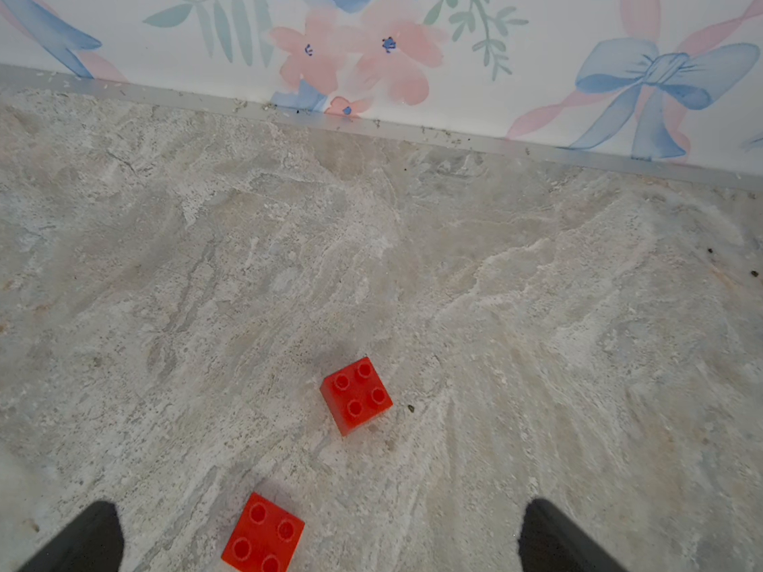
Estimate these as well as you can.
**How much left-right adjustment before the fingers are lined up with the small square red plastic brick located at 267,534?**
2.8 centimetres to the left.

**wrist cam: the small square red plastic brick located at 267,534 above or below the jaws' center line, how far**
12.8 centimetres down.

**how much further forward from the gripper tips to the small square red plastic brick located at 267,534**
Around 8.2 centimetres.

